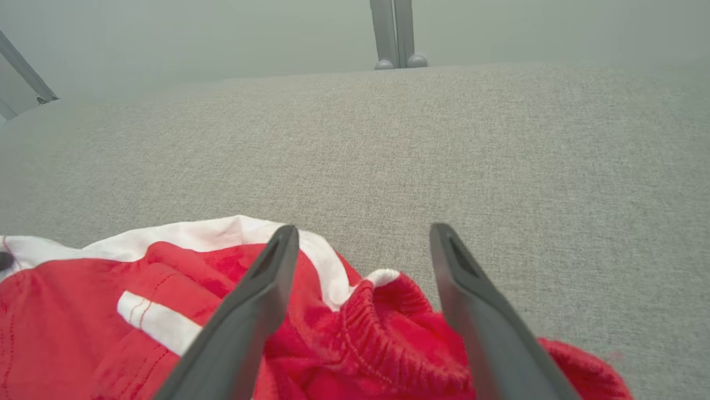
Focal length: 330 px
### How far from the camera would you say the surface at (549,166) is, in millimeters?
About 215 millimeters.

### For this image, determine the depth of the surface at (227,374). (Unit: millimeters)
About 61 millimeters.

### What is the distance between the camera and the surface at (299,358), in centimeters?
About 12.3 centimeters.

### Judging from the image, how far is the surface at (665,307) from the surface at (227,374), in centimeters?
About 18.9 centimeters.

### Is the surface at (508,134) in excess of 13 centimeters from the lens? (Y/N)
Y.

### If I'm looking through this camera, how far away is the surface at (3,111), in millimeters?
About 800 millimeters.

